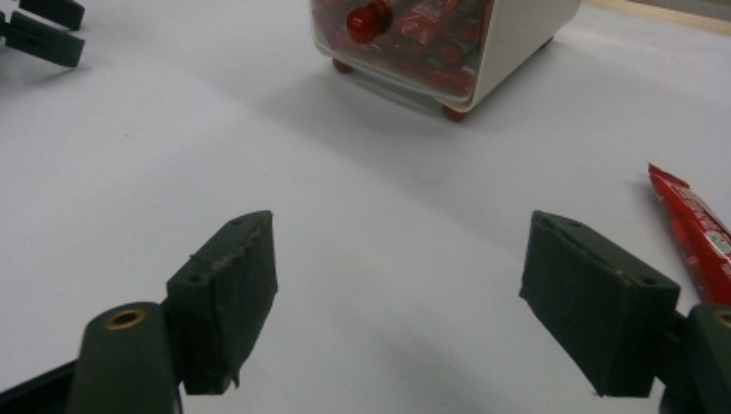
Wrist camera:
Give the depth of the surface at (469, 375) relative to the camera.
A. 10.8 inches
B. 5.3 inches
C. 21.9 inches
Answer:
B
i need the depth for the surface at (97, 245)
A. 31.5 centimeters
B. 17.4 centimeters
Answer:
B
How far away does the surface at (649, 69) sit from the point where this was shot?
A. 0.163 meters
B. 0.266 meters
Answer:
B
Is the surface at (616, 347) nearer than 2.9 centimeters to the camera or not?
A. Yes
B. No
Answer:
B
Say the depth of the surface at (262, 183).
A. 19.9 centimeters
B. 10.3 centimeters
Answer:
A
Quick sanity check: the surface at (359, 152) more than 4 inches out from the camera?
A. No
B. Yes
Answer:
B
